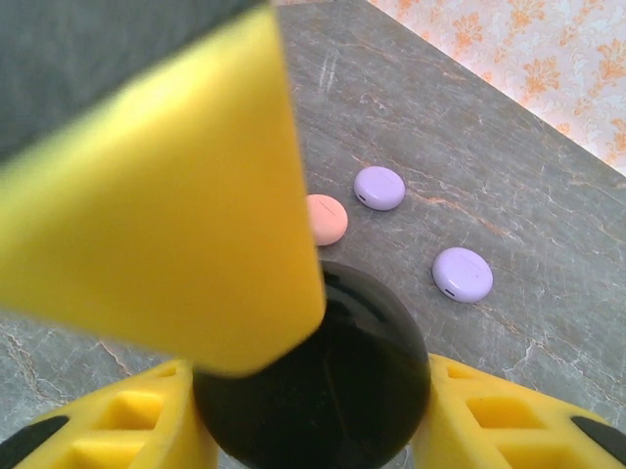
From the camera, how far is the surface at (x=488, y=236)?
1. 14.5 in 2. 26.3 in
1
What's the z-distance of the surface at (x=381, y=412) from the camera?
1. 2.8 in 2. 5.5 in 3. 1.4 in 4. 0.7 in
1
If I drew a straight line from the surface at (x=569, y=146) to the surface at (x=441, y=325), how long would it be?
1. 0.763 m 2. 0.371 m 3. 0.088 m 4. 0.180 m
2
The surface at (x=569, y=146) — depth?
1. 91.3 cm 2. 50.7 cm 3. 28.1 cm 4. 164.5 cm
2
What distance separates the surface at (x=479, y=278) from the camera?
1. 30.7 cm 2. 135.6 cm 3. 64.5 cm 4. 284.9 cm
1
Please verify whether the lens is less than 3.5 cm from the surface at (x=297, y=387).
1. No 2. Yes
1
